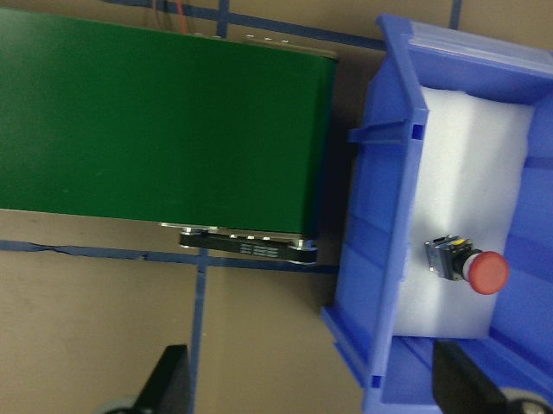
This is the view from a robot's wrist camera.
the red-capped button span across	3.6 cm
